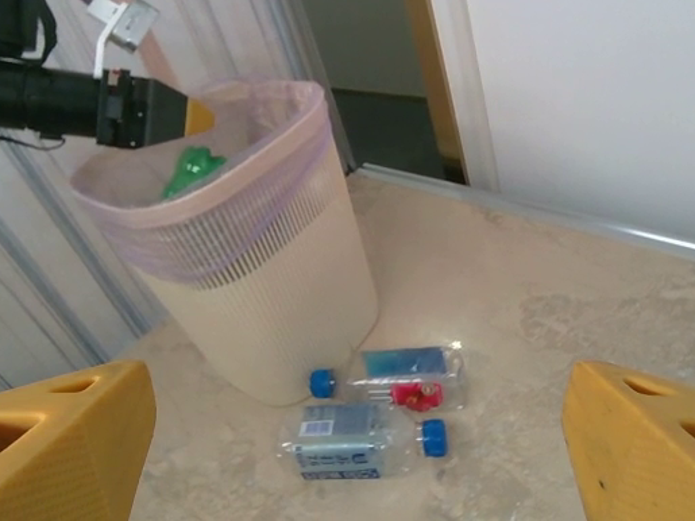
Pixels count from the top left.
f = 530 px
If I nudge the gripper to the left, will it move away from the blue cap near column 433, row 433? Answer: Yep
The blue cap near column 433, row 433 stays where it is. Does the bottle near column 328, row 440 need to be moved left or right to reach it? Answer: right
